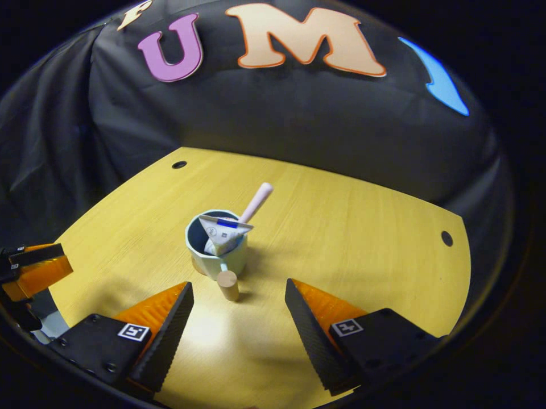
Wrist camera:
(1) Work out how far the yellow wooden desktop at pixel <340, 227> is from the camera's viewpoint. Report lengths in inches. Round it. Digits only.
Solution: 14
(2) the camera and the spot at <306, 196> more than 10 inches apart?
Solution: Yes.
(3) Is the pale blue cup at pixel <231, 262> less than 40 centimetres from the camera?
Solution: Yes.
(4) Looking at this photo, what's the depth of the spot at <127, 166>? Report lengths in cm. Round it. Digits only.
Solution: 69
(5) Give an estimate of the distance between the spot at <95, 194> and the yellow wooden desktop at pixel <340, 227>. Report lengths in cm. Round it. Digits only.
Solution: 106
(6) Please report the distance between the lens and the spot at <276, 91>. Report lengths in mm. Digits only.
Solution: 391
